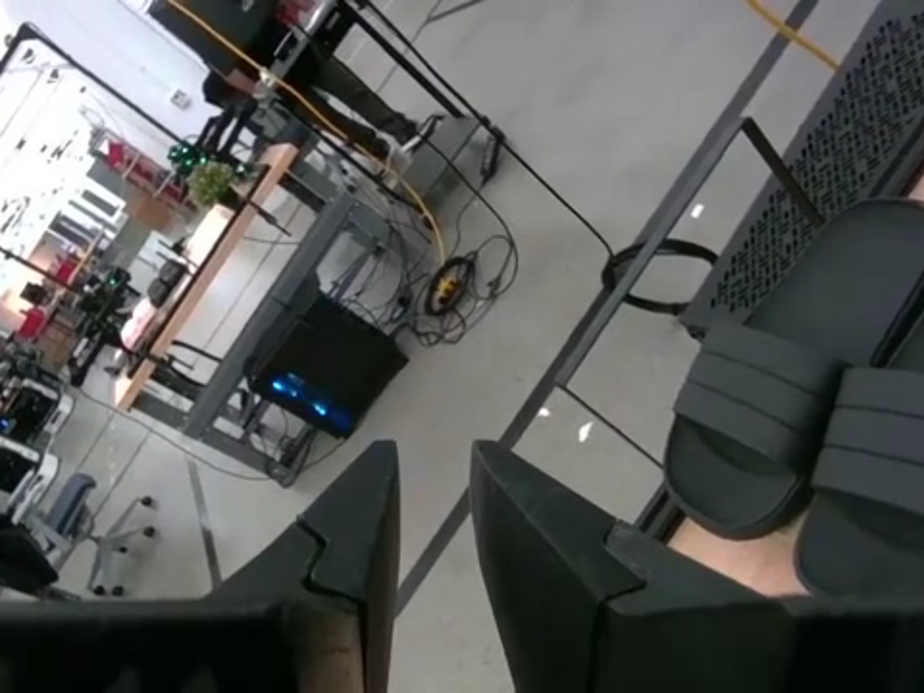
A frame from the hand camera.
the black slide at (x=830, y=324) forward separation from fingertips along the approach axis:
26 centimeters
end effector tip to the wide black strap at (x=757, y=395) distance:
33 centimeters
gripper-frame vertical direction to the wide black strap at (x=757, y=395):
down
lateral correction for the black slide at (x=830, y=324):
right
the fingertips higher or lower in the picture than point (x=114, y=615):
higher
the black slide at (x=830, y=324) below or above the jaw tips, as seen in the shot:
above
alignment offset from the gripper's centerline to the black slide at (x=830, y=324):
right 27 centimeters, then down 6 centimeters
